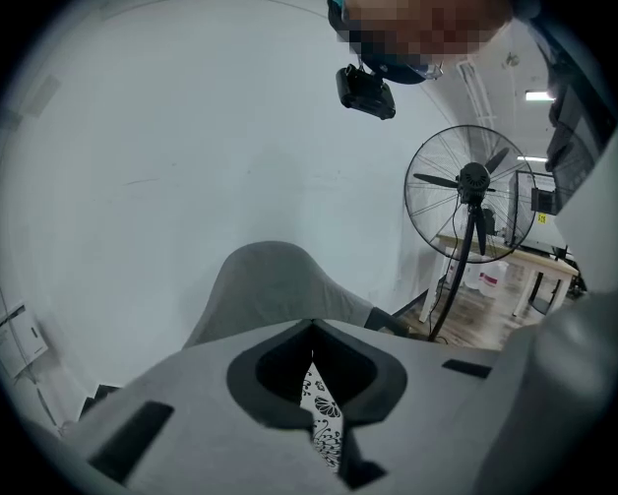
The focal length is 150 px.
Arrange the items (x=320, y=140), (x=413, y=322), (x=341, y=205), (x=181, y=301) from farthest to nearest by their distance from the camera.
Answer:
(x=413, y=322) > (x=341, y=205) > (x=320, y=140) > (x=181, y=301)

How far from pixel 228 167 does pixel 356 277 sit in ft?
2.328

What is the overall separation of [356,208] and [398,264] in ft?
1.764

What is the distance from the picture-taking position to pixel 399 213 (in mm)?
791

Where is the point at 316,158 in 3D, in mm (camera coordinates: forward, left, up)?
(501, -27, 328)

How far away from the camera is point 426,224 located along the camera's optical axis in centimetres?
77.9

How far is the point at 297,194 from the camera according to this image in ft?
1.650

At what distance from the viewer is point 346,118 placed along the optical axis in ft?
1.670

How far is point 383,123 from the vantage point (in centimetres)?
60.1

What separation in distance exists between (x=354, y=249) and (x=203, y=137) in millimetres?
722

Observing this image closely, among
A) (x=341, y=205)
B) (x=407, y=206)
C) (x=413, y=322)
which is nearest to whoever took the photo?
(x=341, y=205)

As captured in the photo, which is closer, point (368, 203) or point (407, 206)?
point (368, 203)

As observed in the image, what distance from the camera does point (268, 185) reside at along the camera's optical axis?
451 mm

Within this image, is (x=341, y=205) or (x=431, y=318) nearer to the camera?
(x=341, y=205)

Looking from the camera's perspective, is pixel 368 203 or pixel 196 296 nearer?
pixel 196 296

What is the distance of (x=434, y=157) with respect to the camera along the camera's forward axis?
66.0 cm

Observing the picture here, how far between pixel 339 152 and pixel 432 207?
2.231 ft

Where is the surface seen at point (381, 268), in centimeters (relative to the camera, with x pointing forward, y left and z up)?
(81.2, -42.2, -12.2)

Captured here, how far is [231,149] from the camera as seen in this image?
373mm

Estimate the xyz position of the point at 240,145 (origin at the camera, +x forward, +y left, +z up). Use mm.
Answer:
(381, 211, 315)

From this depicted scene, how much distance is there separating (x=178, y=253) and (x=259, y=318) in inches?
12.40

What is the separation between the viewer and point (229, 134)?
357mm

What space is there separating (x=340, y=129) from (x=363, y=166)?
192mm
